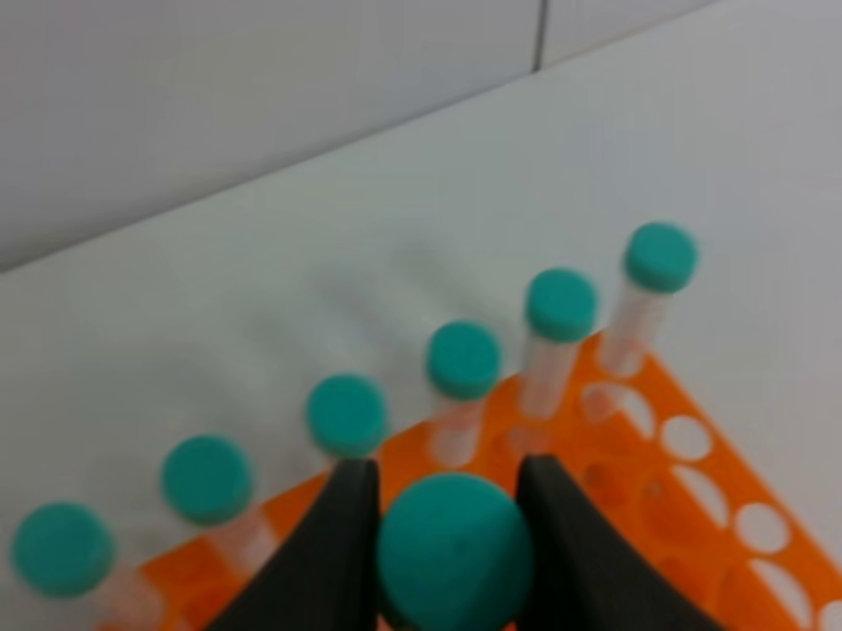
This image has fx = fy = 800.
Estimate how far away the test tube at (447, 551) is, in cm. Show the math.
True span ≈ 1.9 cm
Edge pixels: (376, 551), (533, 551)
Span in the image = 533 − 376 = 157 px
Distance from the camera = focal length × true span ÷ span in the image = 800 × 1.9 ÷ 157 = 9.7 cm
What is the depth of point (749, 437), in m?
0.307
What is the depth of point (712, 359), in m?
0.329
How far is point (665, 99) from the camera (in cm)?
42.8
